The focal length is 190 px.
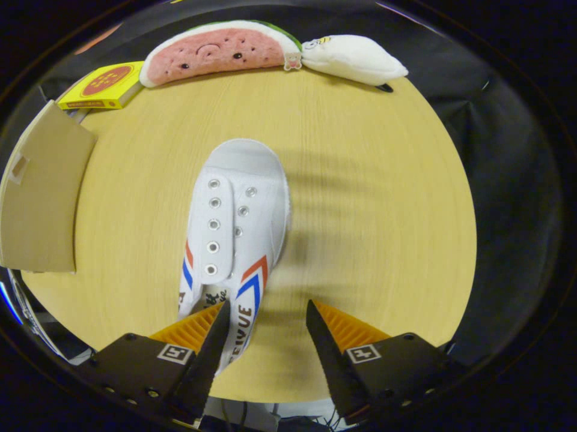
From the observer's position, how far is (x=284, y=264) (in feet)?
0.538

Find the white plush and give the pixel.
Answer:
(353, 59)

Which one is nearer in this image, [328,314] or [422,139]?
[328,314]

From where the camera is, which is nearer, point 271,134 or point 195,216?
point 195,216

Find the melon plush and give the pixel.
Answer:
[218, 51]

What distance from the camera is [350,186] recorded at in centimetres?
19.5

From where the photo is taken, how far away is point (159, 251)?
15.8cm

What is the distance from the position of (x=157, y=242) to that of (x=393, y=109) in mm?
407

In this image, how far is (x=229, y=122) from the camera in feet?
0.680

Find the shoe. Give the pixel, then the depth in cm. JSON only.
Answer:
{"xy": [236, 240], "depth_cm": 13.8}

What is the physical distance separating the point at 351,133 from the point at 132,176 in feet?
0.924

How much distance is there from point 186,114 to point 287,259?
0.255m

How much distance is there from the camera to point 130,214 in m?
0.163

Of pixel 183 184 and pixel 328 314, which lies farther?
pixel 183 184

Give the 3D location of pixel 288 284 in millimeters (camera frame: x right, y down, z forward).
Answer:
(0, 69, 159)

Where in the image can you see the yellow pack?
(102, 87)

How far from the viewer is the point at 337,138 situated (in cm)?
21.2

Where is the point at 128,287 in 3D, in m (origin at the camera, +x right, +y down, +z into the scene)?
(-0.174, 0.090, 0.143)

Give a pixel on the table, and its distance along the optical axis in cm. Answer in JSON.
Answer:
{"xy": [377, 240], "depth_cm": 18.2}

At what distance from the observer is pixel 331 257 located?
0.561 ft

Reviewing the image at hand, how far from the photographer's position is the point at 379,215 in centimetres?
19.0

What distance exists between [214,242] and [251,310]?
6.5 cm
